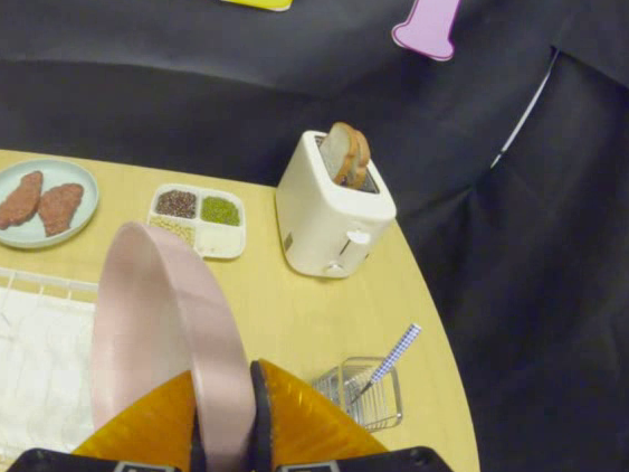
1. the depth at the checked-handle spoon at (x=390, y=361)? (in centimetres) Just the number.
37.9
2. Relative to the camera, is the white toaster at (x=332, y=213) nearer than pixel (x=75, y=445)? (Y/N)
N
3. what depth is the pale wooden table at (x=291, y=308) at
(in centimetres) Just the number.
54.0
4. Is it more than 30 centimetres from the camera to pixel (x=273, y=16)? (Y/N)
Y
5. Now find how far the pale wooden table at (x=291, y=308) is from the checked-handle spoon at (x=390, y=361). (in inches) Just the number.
8.2
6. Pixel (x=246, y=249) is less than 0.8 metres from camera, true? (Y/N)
Y
